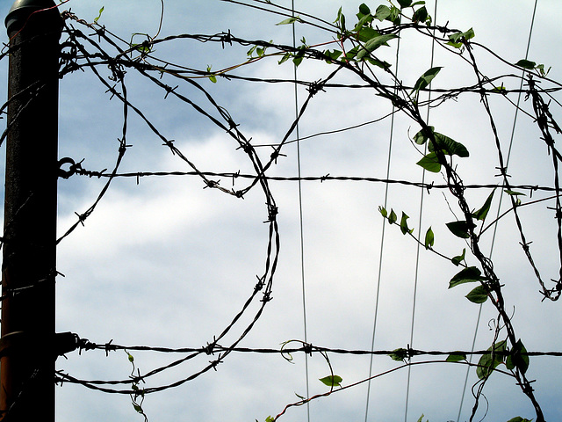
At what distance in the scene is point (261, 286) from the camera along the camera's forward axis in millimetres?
1991

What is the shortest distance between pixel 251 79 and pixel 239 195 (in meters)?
0.49

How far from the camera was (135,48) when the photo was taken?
2162mm

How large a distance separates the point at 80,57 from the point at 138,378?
1.21 m

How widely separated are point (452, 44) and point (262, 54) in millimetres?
738

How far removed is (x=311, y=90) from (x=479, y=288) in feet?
3.19

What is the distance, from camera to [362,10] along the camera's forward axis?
2023mm

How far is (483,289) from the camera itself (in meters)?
1.94

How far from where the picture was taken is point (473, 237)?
1.93 m

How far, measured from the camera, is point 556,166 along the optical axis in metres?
2.07

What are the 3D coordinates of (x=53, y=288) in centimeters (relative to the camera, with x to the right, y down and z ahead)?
(-80, 27, 194)

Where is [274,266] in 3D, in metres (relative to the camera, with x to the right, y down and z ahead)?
(-0.02, 0.20, 2.01)

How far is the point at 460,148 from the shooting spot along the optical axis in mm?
1979

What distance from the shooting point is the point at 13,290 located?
1873 mm

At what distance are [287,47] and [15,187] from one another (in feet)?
3.75

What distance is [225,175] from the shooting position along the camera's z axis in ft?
7.20

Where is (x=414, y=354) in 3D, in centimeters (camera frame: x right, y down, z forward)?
(49, 52, 200)

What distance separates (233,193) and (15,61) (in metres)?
0.95
